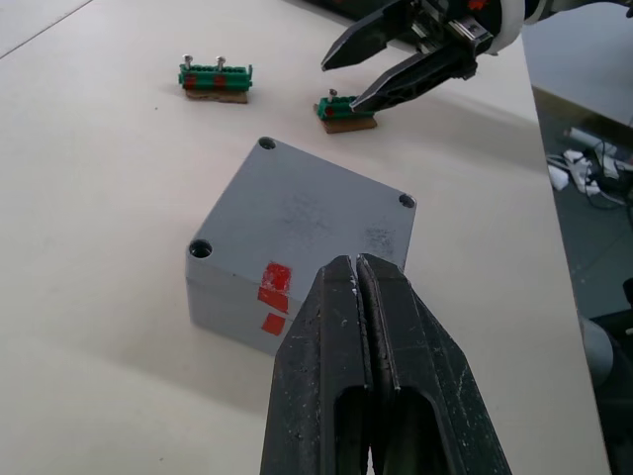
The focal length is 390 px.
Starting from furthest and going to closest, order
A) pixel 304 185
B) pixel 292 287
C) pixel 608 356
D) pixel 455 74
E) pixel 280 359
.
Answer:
pixel 608 356
pixel 455 74
pixel 304 185
pixel 292 287
pixel 280 359

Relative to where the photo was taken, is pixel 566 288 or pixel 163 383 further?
pixel 566 288

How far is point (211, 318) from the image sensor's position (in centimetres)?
16.5

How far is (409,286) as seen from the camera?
7.7 centimetres

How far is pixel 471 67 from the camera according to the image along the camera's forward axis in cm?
24.4

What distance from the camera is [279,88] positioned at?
29.5 cm

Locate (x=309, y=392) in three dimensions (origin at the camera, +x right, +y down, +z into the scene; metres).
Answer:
(-0.001, 0.023, 0.058)

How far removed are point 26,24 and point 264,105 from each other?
177mm

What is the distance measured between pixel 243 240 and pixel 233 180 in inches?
1.15

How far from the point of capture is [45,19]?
0.280 meters

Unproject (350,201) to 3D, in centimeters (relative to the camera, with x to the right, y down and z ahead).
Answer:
(1.4, -1.5, 16.7)

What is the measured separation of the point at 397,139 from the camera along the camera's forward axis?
290 mm

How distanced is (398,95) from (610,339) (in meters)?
0.287

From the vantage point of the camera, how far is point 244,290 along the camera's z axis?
0.145m

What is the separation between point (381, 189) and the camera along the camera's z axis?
0.581 feet

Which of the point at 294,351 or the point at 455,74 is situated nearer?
the point at 294,351

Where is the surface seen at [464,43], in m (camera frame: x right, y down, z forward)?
(0.088, -0.117, 0.234)

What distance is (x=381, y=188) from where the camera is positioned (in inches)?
6.97

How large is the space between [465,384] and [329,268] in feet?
0.114

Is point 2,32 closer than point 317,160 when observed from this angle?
No

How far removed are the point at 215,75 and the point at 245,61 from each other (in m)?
0.054

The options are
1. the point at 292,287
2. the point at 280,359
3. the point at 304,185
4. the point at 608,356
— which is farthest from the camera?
the point at 608,356
